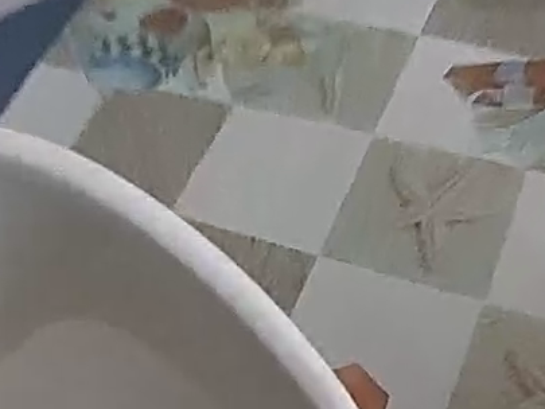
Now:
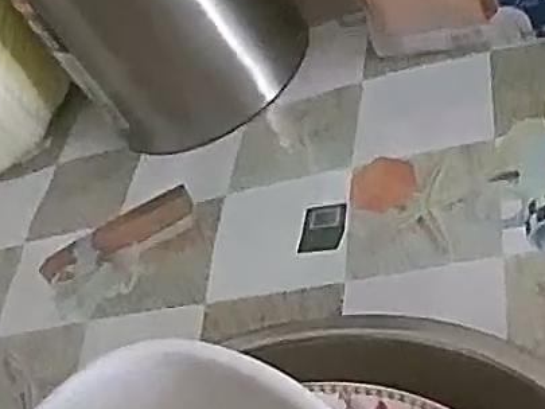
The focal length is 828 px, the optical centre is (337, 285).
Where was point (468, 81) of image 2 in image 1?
out of view
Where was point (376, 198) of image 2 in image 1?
out of view
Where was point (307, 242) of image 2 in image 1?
out of view
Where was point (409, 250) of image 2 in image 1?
out of view
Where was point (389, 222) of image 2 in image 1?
out of view
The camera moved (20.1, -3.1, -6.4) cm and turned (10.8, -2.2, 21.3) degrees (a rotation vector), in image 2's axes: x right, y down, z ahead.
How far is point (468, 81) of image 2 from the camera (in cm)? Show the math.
Same point in image 1: out of view, so can't triangulate
Depth by eye: about 38.5 cm
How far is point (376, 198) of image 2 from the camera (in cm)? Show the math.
Same point in image 1: out of view, so can't triangulate
Depth by eye: about 36.6 cm
